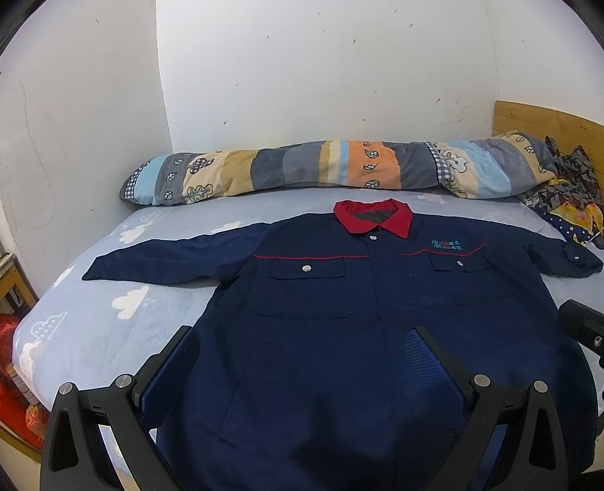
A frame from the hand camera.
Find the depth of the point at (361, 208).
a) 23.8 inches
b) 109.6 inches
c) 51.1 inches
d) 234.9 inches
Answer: a
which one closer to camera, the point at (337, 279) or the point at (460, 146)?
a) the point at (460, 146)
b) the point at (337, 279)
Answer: b
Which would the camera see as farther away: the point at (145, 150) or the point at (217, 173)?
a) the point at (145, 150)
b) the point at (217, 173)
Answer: a
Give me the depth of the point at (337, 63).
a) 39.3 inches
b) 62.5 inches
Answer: a
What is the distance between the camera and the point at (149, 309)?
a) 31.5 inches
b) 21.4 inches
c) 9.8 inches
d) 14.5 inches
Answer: d
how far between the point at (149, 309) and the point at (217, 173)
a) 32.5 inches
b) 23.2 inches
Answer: b
